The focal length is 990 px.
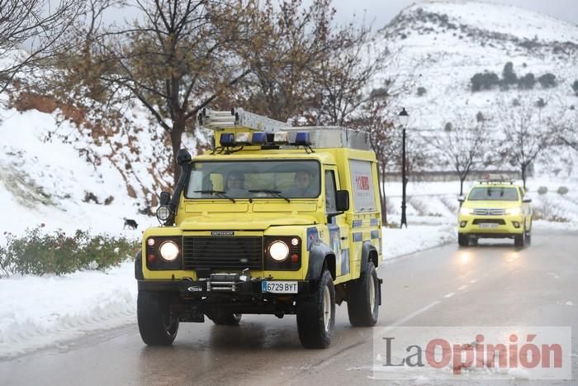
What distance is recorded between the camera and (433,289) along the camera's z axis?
17.6 m

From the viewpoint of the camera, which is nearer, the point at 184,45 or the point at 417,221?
the point at 184,45

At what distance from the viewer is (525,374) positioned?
915 cm

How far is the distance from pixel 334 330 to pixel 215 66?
1088 cm

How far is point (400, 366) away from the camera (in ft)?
31.7

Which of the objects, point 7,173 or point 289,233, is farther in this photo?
point 7,173

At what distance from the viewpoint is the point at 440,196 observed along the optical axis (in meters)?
73.7

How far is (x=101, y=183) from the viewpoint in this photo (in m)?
32.2

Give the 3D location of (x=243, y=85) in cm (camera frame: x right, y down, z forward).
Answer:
(-112, -263, 2427)

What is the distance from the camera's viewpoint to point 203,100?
79.4 feet

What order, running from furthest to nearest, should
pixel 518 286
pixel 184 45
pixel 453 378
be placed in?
1. pixel 184 45
2. pixel 518 286
3. pixel 453 378

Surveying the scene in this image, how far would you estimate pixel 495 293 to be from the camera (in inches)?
656

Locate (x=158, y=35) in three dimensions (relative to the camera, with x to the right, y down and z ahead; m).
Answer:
(-2.82, -3.40, 21.45)

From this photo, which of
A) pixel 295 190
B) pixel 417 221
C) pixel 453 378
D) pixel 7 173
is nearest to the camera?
pixel 453 378

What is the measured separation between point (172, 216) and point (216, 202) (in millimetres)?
554

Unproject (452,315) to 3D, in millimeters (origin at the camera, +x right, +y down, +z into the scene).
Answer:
(2279, 1699, 13758)

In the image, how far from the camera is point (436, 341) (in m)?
11.2

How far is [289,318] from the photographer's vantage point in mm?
13703

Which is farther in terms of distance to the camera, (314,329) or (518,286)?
(518,286)

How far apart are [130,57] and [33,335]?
10271 millimetres

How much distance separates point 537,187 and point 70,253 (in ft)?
221

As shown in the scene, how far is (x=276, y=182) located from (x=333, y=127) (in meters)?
1.30

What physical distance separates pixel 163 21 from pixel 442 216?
34003mm
